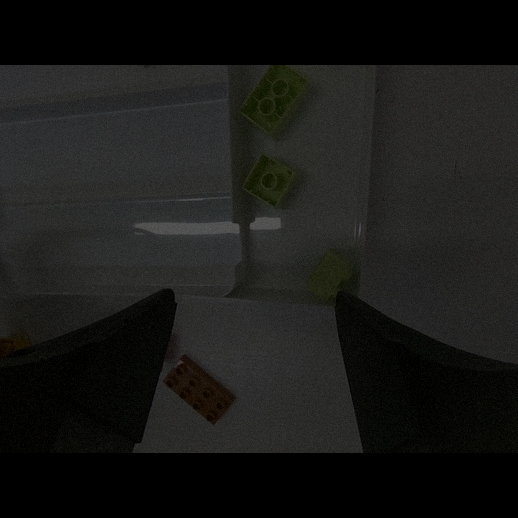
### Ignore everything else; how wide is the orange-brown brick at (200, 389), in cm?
3.4

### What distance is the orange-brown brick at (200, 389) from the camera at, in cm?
29.2

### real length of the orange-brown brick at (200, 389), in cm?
6.2

